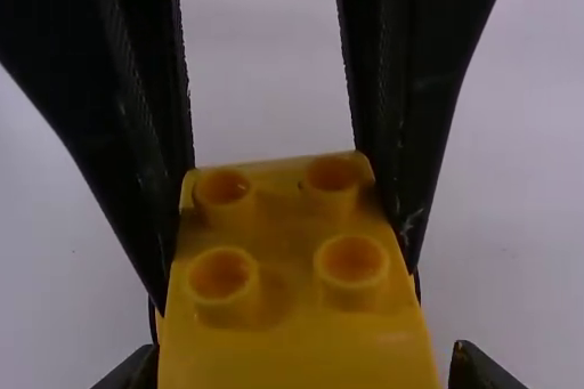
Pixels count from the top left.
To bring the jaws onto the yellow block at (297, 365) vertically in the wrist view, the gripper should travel 3 centimeters up.
